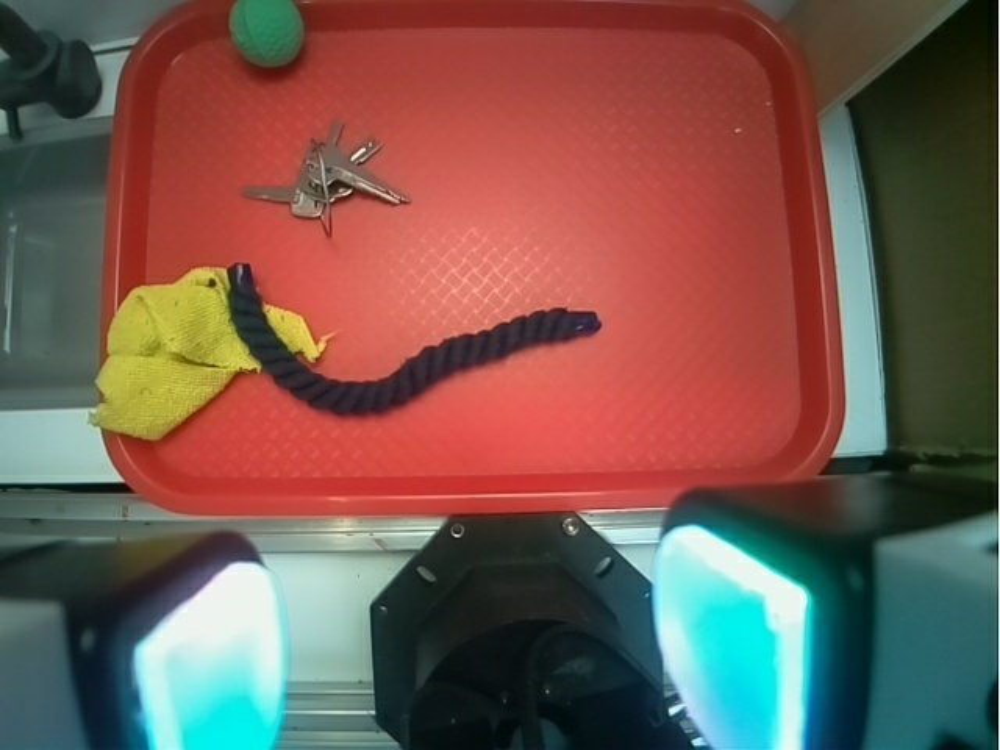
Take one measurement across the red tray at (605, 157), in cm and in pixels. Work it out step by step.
Real span ≈ 41.1 cm
Edge pixels: (107, 257), (830, 257)
Span in pixels = 830 - 107 = 723 px
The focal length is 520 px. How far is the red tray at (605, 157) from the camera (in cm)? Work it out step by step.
Distance from the camera = focal length * real span / span in pixels = 520 * 41.1 / 723 = 29.6 cm
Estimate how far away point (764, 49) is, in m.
0.301
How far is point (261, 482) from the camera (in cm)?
27.9
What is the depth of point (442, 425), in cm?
28.7
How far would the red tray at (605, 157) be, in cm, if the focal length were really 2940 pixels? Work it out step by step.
Distance from the camera = focal length * real span / span in pixels = 2940 * 41.1 / 723 = 167.1 cm
